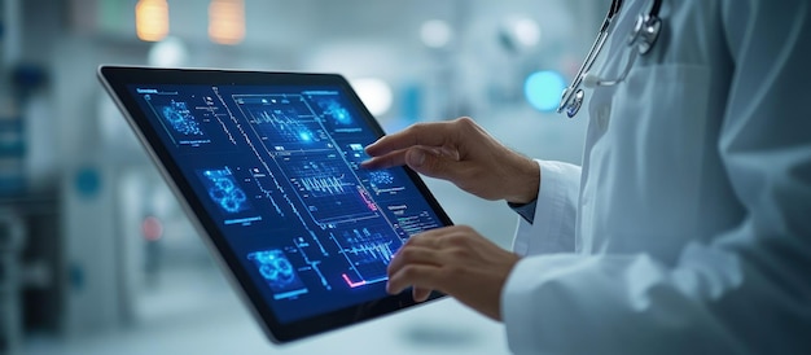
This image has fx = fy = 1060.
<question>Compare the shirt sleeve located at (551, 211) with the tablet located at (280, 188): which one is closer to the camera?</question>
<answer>the tablet</answer>
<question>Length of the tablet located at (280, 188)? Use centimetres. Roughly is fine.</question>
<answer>about 36 cm</answer>
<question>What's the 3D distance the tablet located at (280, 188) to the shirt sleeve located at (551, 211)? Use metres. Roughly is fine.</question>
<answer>about 0.32 m</answer>
